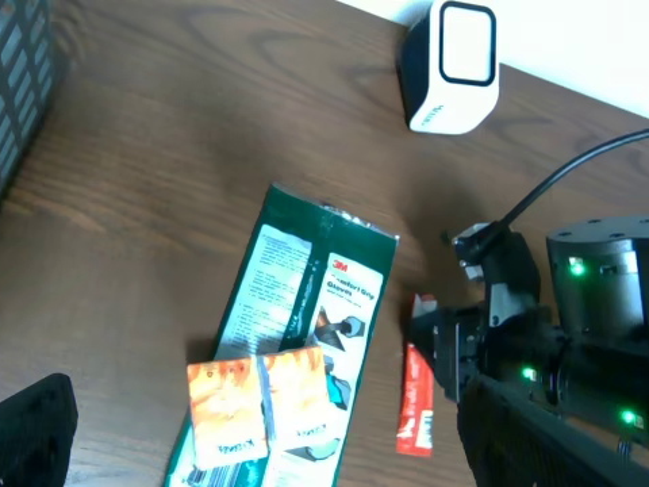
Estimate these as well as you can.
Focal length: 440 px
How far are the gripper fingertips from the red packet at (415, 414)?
360 mm
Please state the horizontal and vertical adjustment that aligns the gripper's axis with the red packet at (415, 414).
right by 139 mm, down by 246 mm
